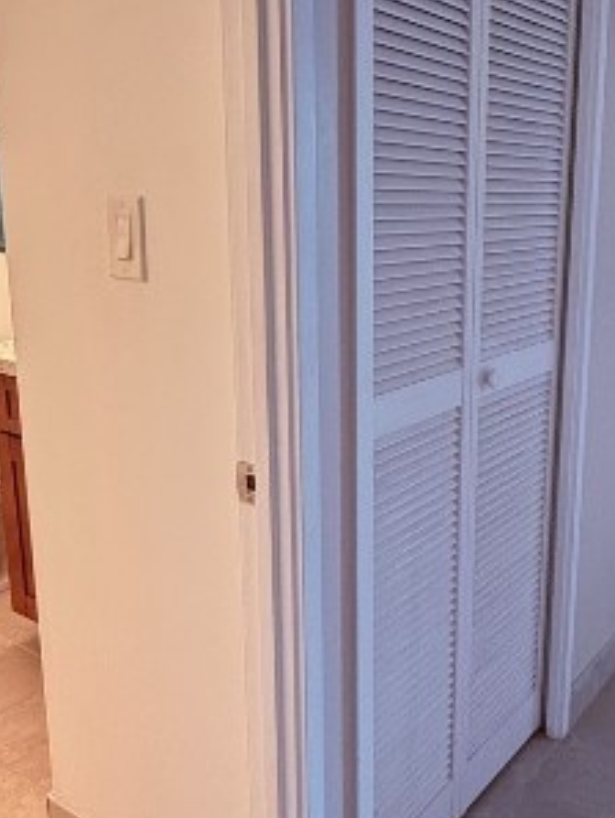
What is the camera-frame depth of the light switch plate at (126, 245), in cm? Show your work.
Edges: (124, 198), (128, 282)
Physical size across the line of sight ≈ 12.6 cm
Apparent size = √((128 - 124)² + (282 - 198)²) = 84 px
Focal length ≈ 820 px
Distance from the camera = focal length · physical size / apparent size = 820 · 12.6 / 84 = 123.0 cm
